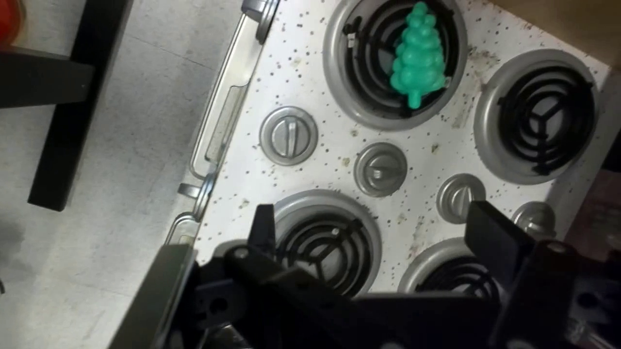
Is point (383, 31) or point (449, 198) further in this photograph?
point (449, 198)

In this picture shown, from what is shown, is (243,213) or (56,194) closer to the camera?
(243,213)

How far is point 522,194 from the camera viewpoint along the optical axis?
0.388 metres

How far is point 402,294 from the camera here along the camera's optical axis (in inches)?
3.87

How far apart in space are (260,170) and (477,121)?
220 millimetres

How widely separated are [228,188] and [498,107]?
27.3 cm

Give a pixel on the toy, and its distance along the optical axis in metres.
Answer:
[420,55], 0.283 metres

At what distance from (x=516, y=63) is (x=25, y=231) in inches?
39.18

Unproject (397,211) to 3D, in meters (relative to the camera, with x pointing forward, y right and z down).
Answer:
(0.366, 0.090, 0.038)

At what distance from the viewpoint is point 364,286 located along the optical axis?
1.189 ft

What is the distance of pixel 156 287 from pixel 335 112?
25.8cm

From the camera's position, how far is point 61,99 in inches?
26.22

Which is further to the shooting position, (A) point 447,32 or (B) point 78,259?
(B) point 78,259

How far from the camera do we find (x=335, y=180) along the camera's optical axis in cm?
34.5

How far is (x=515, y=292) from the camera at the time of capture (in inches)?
3.48

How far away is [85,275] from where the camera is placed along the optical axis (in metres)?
0.857

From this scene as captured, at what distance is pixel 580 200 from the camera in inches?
15.69

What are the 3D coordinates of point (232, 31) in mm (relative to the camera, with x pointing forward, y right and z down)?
(813, -178, -327)
